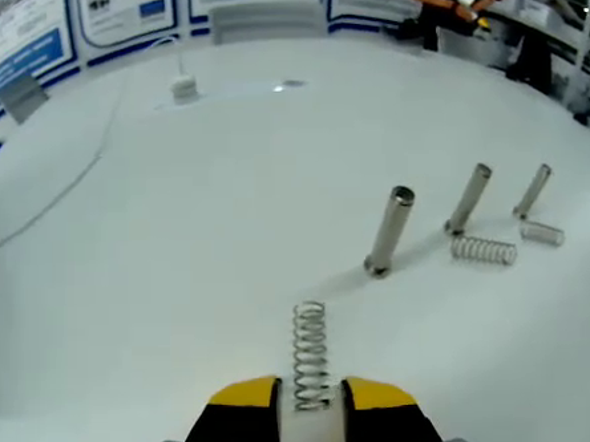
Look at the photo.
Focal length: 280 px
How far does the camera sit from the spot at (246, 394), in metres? 0.081
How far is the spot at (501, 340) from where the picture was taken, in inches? 4.8
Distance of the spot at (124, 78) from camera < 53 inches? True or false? True.
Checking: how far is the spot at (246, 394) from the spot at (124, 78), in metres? 0.766
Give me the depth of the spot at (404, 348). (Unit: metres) 0.126
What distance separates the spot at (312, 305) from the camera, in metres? 0.143
